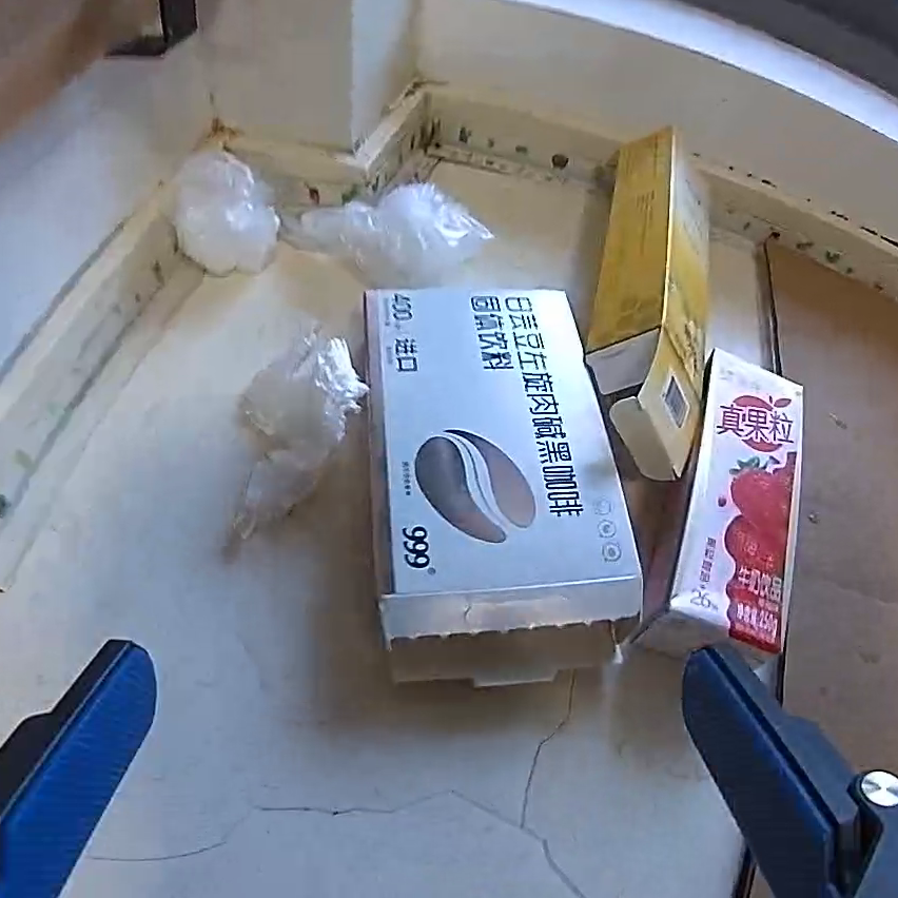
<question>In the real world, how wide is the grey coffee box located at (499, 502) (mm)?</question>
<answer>It's about 91 mm across.</answer>
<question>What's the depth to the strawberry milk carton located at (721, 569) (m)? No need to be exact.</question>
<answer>0.22 m or so.</answer>
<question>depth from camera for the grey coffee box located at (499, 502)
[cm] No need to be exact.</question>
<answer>Roughly 23 cm.</answer>
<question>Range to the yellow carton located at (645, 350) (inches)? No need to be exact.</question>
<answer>9 in, roughly.</answer>
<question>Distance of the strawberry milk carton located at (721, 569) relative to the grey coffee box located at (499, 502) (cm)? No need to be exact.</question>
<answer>I get 9 cm.</answer>
